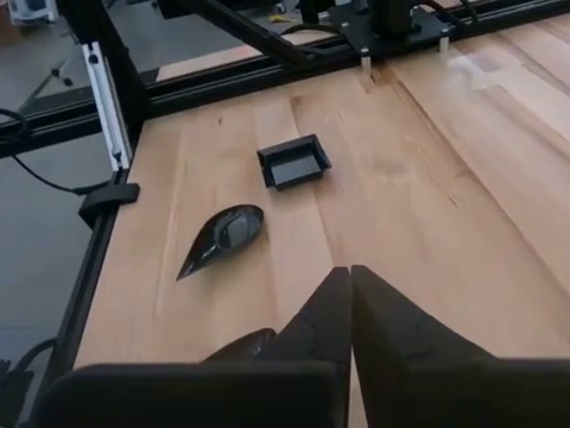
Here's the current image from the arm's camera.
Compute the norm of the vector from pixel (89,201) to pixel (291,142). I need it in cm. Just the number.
21.6

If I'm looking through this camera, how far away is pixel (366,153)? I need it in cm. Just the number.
37.5

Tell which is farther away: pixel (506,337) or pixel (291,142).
pixel (291,142)

